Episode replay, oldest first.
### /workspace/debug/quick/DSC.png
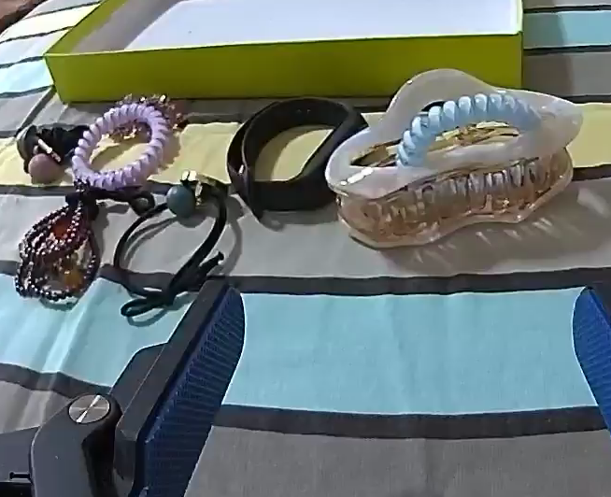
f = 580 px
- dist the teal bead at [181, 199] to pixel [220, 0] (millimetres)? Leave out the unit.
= 228
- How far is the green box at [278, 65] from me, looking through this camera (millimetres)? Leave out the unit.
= 268
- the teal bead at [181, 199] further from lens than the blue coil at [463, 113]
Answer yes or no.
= yes
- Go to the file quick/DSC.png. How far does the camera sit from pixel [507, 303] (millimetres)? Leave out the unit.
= 175
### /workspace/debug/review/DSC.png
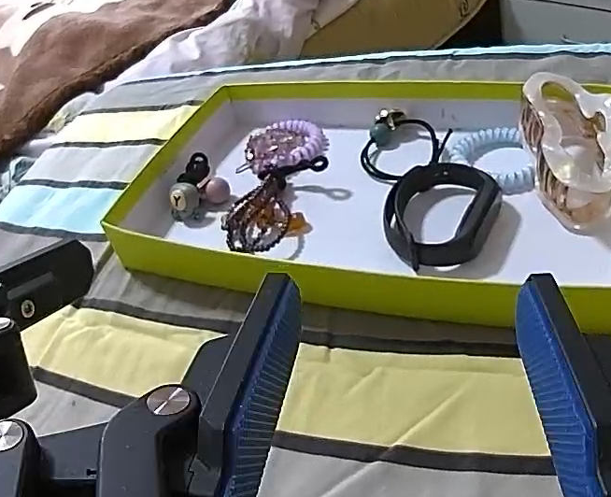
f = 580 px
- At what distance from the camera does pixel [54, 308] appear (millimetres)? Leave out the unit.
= 156
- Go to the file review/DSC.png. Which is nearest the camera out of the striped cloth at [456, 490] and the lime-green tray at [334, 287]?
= striped cloth
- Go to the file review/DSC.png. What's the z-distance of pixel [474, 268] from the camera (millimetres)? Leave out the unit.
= 258
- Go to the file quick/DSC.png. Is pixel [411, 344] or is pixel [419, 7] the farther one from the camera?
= pixel [419, 7]
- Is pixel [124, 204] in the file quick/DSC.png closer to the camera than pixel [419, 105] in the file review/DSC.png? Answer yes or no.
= yes
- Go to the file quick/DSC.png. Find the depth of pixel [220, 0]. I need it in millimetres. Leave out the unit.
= 394
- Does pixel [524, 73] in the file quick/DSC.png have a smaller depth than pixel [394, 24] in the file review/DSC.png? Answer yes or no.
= yes
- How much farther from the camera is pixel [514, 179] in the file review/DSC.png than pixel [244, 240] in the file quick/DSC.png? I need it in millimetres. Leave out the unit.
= 62
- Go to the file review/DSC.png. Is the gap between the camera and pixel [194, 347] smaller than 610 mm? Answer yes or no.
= yes
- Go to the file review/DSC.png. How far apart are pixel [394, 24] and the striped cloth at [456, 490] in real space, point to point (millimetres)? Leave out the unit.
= 870
